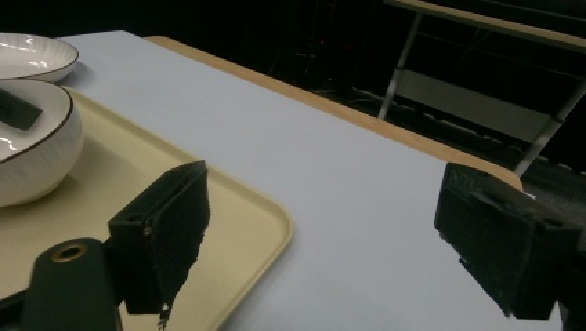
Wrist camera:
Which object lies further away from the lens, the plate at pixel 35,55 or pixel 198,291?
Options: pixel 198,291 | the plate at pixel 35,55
the plate at pixel 35,55
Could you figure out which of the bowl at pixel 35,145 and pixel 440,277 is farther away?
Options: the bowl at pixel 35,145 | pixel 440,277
pixel 440,277
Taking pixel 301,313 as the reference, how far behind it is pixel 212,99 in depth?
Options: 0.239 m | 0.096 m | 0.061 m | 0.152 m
0.239 m
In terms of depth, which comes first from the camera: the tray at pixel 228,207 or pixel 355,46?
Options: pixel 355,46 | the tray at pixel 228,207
the tray at pixel 228,207
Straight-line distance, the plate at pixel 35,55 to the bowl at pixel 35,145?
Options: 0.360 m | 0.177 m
0.360 m
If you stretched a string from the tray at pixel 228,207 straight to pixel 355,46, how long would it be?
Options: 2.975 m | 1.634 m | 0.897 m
1.634 m
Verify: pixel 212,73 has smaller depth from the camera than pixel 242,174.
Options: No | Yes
No
